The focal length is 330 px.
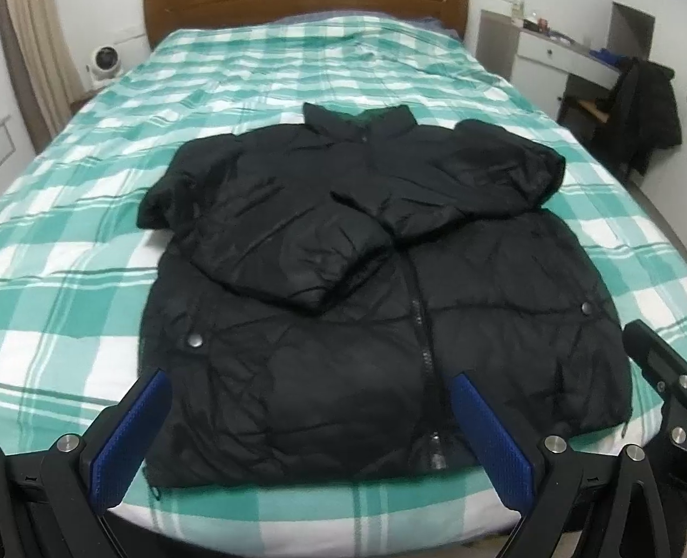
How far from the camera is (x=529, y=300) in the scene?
0.963 feet

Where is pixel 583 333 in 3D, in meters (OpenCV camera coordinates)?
(0.245, 0.055, 0.272)

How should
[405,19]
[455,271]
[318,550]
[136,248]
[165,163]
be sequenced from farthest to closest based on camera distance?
1. [405,19]
2. [165,163]
3. [136,248]
4. [455,271]
5. [318,550]

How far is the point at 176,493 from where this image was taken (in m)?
0.216

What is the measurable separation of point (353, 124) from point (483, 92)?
0.686 meters

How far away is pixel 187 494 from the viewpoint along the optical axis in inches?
8.56

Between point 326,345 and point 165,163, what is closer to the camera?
point 326,345

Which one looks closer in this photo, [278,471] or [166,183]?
[278,471]

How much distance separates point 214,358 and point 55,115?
7.600 ft

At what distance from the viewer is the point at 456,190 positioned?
403 mm

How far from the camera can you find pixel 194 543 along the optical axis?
0.205 meters

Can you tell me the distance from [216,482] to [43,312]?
12.41 inches

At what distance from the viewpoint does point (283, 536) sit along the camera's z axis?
0.707 feet

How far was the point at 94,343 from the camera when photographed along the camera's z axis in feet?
0.917

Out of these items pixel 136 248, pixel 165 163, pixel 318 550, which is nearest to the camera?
pixel 318 550

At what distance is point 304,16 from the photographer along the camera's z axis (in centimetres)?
127.3

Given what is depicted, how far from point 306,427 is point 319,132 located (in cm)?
47.7

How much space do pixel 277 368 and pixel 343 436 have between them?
2.87 inches

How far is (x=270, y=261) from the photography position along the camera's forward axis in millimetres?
290

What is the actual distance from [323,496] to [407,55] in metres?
1.521

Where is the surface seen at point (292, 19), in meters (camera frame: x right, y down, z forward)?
(-0.217, -1.281, 1.268)

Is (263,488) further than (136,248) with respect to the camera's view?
No

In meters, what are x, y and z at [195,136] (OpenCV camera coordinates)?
(-0.298, -0.294, 0.592)
